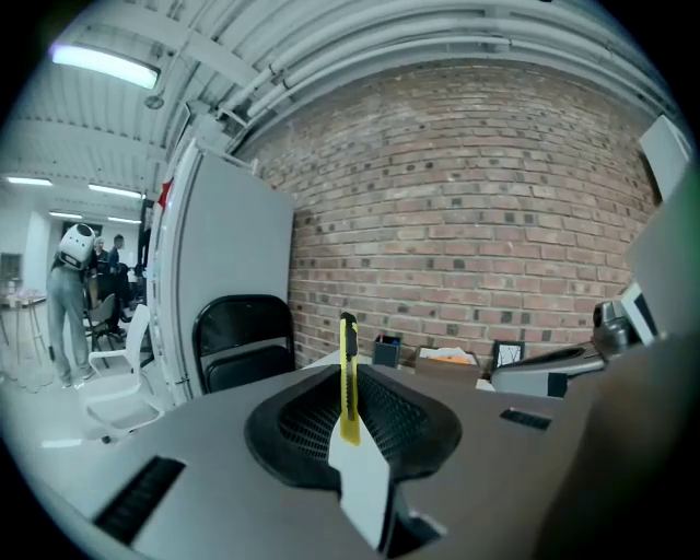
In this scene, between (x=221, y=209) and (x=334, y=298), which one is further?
(x=334, y=298)

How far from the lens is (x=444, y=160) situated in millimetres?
524

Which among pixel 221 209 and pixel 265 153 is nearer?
pixel 221 209

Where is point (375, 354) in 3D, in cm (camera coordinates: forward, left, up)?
(53.2, -9.4, -24.8)

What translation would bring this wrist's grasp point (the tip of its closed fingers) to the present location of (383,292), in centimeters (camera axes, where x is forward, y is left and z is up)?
(53.7, -13.3, 1.3)

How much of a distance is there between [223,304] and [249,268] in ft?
0.595

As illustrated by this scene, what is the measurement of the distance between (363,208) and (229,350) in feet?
2.636

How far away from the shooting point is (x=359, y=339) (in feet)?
2.261

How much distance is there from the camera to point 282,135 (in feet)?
3.371

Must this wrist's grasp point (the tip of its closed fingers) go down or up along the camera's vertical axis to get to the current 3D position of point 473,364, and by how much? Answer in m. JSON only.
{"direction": "down", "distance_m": 0.190}

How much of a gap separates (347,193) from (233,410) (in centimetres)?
84.0

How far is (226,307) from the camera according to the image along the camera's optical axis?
1.627 ft

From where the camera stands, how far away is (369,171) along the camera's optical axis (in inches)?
26.84

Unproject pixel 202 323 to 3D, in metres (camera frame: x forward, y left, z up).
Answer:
(0.421, 0.466, -0.131)

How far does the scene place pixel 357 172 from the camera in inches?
27.96

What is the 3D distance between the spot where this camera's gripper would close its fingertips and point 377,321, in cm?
56.6

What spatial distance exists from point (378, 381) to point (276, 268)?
74.1cm

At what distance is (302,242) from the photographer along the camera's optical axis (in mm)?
856

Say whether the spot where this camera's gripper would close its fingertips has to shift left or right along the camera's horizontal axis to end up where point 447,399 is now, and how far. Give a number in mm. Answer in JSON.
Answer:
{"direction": "right", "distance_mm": 34}

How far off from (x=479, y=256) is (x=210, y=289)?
938 millimetres

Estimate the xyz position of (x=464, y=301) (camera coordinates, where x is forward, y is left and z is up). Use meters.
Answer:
(0.506, -0.407, -0.066)

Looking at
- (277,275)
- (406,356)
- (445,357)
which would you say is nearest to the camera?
(445,357)

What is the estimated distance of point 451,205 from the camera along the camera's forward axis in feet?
1.724

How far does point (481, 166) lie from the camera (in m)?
0.457

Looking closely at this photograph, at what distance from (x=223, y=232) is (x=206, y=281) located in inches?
7.30

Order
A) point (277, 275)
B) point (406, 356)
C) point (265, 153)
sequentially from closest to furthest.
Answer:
point (406, 356)
point (277, 275)
point (265, 153)

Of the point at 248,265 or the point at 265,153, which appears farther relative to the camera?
the point at 265,153
